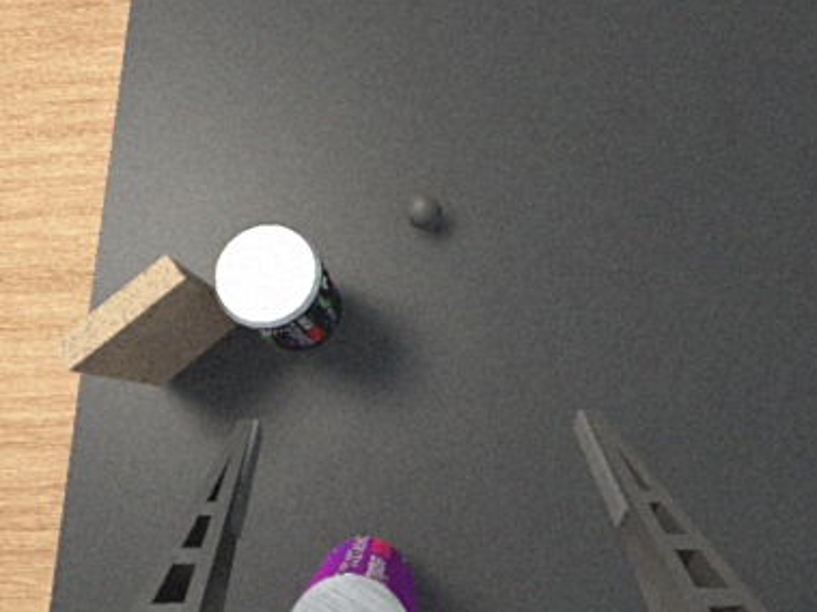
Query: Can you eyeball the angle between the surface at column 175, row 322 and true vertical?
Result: 0 deg.
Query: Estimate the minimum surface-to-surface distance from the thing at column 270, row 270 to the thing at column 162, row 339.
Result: 1.3 cm.
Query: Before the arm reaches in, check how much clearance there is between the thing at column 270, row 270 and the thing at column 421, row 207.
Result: 8.5 cm.
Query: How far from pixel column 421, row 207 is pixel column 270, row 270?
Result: 15.3 cm.
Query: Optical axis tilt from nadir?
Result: 14 deg.
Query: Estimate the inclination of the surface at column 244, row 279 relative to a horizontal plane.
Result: 0 deg.
